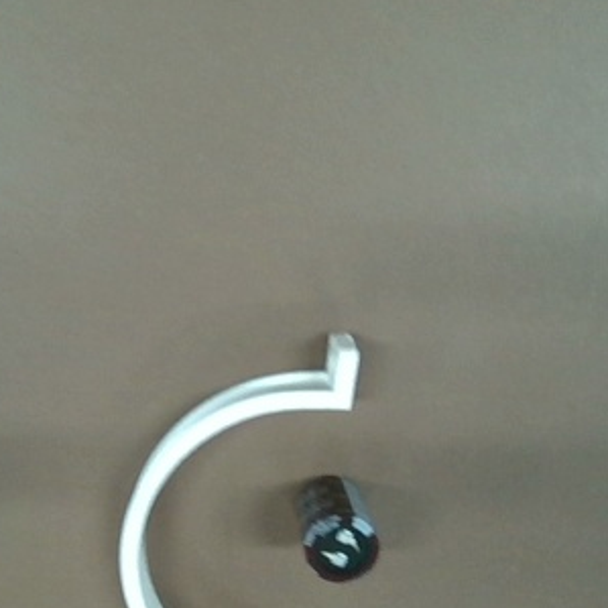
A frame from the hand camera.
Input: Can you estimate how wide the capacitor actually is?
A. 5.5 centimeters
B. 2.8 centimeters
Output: B. 2.8 centimeters
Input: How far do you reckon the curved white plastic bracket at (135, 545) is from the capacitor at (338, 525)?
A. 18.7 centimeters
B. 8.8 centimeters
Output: B. 8.8 centimeters
